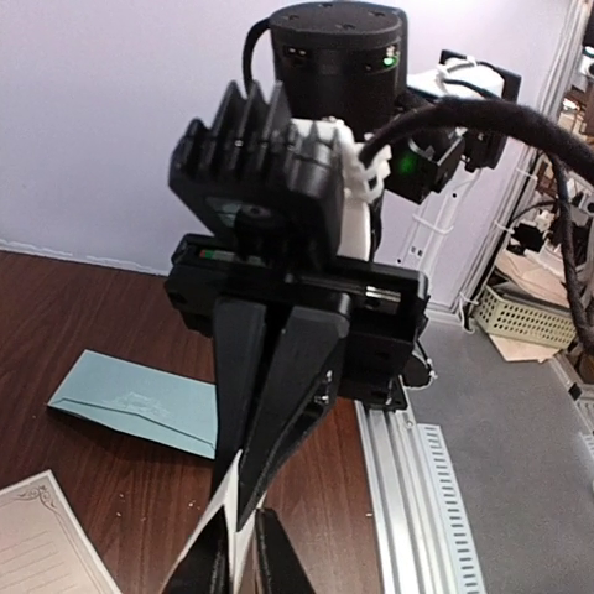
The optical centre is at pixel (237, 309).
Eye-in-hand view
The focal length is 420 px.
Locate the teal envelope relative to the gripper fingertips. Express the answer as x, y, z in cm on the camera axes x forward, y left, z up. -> (40.2, 8.7, -6.8)
